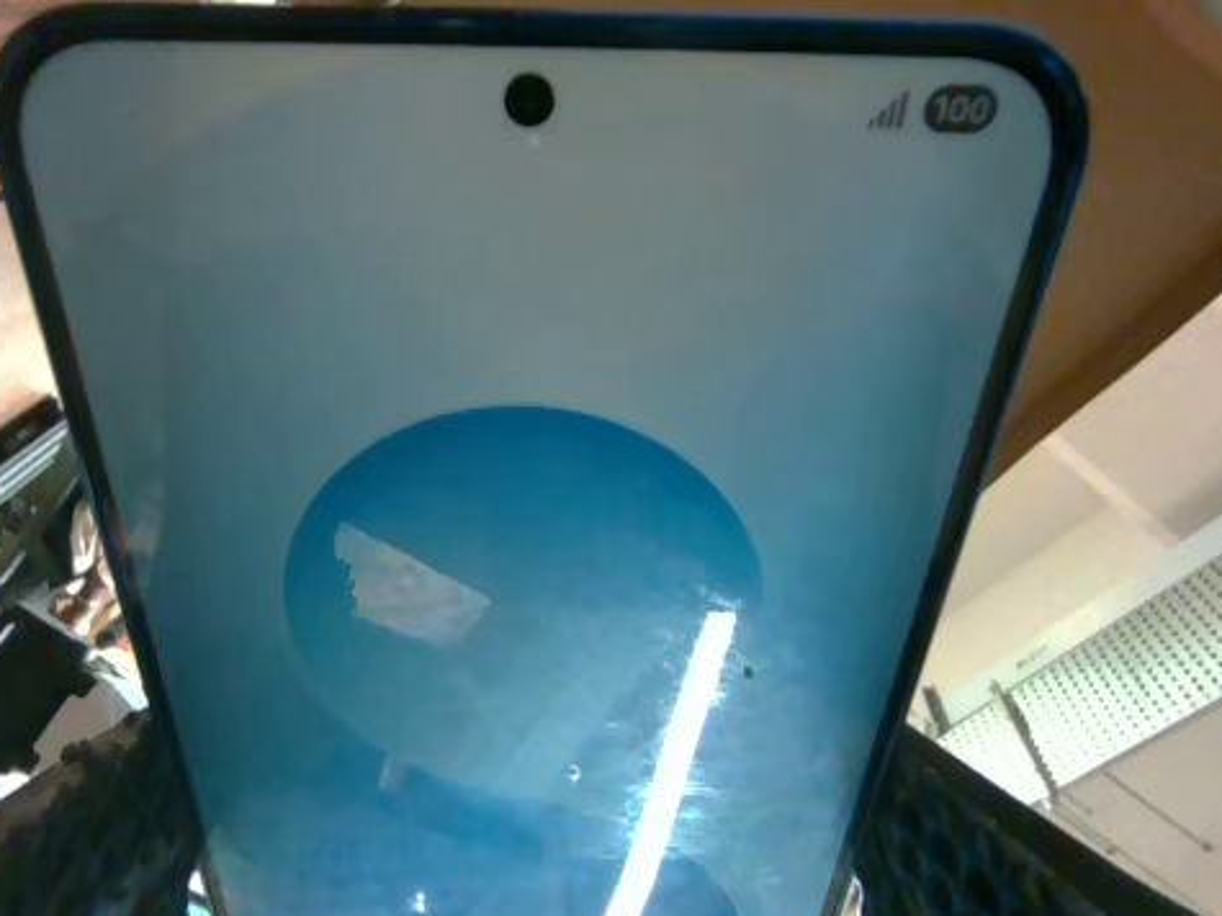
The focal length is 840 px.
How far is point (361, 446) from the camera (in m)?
0.075
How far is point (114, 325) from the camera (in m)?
0.070
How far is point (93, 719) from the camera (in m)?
0.477
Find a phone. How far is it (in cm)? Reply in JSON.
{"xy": [536, 294], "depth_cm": 6.8}
